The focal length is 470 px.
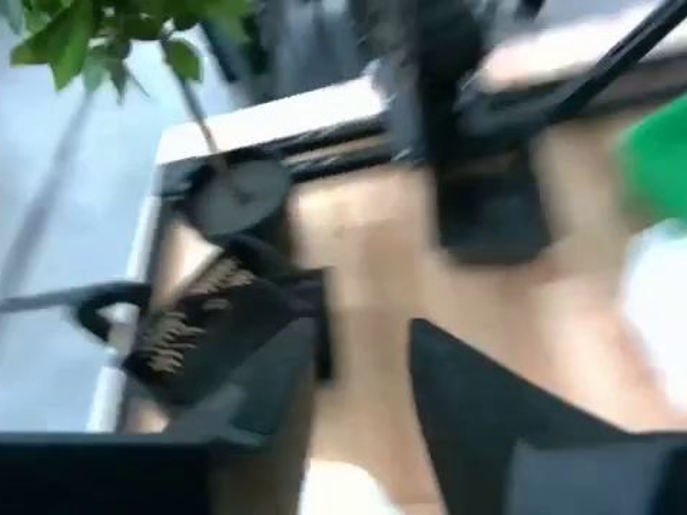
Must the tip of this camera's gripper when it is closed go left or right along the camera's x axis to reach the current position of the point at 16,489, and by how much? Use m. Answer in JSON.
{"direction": "left", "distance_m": 0.030}

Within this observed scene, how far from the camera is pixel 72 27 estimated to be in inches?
9.55

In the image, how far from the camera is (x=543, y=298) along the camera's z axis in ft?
1.38

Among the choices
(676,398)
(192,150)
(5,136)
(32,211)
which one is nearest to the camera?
(676,398)

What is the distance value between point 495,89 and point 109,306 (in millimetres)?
506

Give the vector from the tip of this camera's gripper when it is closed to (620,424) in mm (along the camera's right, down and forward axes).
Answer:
(200, 104, 240)

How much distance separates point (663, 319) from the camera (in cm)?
37.3

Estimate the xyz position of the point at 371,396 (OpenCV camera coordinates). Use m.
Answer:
(0.024, 0.124, 0.412)

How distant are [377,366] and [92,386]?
1.48 m

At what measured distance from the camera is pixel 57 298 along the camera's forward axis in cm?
183.2

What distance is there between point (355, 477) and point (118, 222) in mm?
1998

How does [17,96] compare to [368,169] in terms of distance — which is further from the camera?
[17,96]

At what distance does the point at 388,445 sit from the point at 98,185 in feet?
7.41

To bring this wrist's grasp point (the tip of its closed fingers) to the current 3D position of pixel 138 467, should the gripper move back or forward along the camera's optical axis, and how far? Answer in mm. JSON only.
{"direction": "back", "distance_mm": 77}

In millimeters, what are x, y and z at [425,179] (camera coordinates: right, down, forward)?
(93, -89, 534)

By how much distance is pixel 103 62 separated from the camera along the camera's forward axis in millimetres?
277

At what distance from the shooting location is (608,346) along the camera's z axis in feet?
1.25

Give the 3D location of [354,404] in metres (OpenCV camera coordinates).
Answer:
(0.009, 0.130, 0.411)

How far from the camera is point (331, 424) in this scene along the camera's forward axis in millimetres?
404

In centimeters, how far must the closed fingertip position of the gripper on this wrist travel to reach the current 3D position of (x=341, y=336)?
34.7

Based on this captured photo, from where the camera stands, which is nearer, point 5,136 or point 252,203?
point 252,203

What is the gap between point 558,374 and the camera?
0.38 metres

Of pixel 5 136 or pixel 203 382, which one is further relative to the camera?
pixel 5 136

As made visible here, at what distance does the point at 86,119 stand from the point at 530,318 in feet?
9.34

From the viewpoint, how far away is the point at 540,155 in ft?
1.68

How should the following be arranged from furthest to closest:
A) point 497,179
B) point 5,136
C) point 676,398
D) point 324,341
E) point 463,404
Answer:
point 5,136, point 497,179, point 324,341, point 676,398, point 463,404

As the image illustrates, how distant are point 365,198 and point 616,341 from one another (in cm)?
28.8
